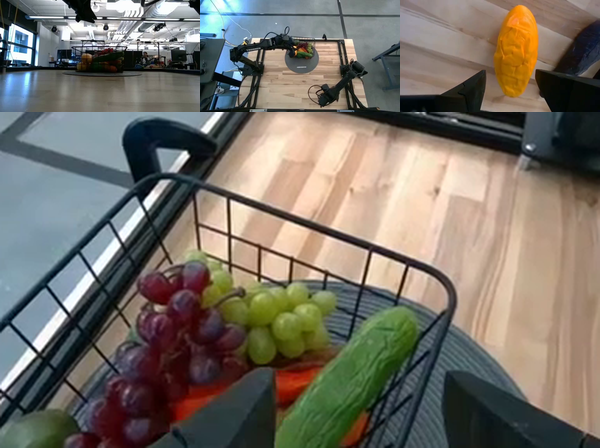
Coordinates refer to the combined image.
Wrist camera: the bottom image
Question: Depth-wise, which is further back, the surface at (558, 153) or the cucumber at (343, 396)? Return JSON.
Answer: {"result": "surface at (558, 153)"}

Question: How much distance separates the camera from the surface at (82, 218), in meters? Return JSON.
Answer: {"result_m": 1.67}

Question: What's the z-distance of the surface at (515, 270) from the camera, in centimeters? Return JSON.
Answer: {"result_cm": 45}

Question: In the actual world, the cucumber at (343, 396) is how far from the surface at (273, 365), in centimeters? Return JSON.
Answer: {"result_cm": 6}

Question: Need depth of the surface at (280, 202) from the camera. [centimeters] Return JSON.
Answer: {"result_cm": 51}

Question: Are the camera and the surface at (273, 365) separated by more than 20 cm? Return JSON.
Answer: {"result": true}

